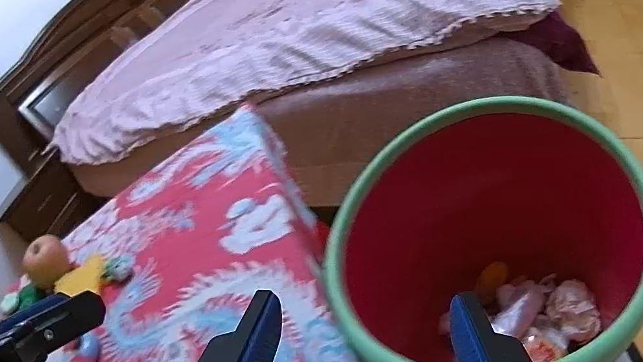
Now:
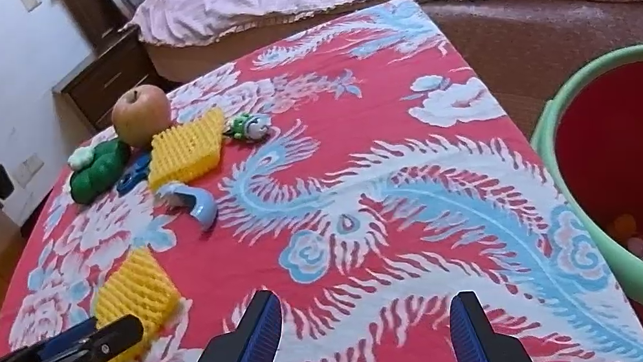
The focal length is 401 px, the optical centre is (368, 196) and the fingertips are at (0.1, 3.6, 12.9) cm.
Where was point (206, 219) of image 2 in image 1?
[91, 354]
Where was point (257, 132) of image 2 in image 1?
[122, 274]
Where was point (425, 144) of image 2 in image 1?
[227, 273]
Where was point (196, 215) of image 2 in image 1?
[84, 351]
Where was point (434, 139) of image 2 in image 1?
[233, 267]
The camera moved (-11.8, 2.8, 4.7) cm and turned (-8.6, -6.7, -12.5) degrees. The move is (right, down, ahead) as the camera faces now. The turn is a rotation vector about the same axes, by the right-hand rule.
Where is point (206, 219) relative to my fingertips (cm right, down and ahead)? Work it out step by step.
Same point in image 1: (91, 354)
Lens distortion: too large to triangulate
Depth by eye ≈ 26.9 cm
Right of the camera ≈ -11.6 cm
Down from the camera ≈ 1.6 cm
Offset = (right, down, depth) - fingertips = (-11.6, 1.6, 26.9) - (0.1, 3.6, 12.9) = (-11.7, -2.0, 14.0) cm
Would the fingertips close on that exact spot? no
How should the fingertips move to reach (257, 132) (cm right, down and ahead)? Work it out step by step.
Same point in image 1: (122, 274)
Lens distortion: too large to triangulate
Depth by eye ≈ 32.5 cm
Right of the camera ≈ -9.3 cm
Down from the camera ≈ -5.4 cm
Offset = (right, down, depth) - fingertips = (-9.3, -5.4, 32.5) - (0.1, 3.6, 12.9) = (-9.4, -9.0, 19.6) cm
Would the fingertips close on that exact spot? no
